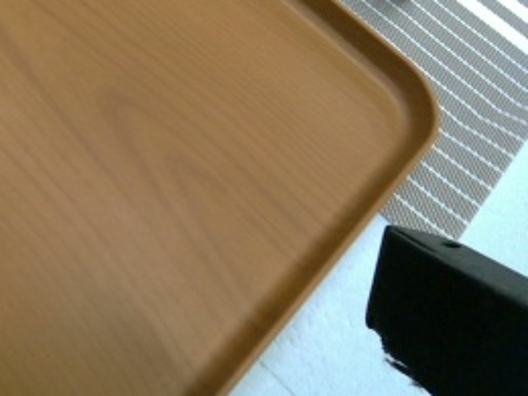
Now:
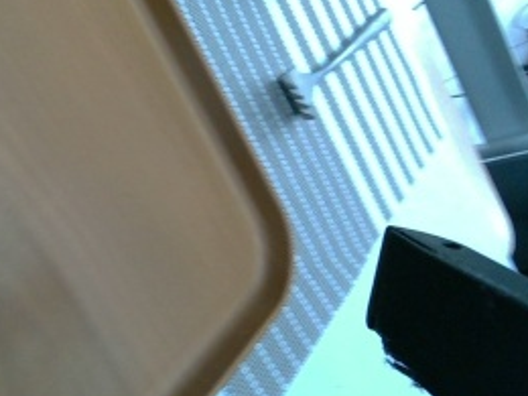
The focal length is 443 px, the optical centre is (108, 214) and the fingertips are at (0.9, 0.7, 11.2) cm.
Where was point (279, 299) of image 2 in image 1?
[425, 140]
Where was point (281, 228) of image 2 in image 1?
[420, 87]
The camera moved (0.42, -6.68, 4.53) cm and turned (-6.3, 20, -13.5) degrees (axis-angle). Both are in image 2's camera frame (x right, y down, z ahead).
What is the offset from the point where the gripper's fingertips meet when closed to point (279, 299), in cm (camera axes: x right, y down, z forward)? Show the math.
Match in image 1: (425, 140)
Lens distortion: small
Corrected for the turn = (425, 140) rotated by (6.3, -20, 13.5) degrees = (247, 154)
Shift in y = 154 - 299 = -145 px
Pixels from centre = 154 - 214 = -60 px
Depth = (focal length * move down - pixels from centre * move ahead) / shift = (443 * (-6.68) - (-60) * 4.53) / (-145) = (-2959.24 - (-271.8)) / (-145) = -2687.44 / (-145) = 18.5 cm
Right of the camera = (x - centre x) * depth / focal length = (279 - 108) * 18.5 / 443 = 7.1 cm
Down from the camera = (y - centre y) * depth / focal length = (299 - 214) * 18.5 / 443 = 3.5 cm
Offset = (right, down, depth) - fingertips = (7.1, 3.5, 18.5) - (0.9, 0.7, 11.2) = (6.2, 2.8, 7.3) cm
Between the fingers? no
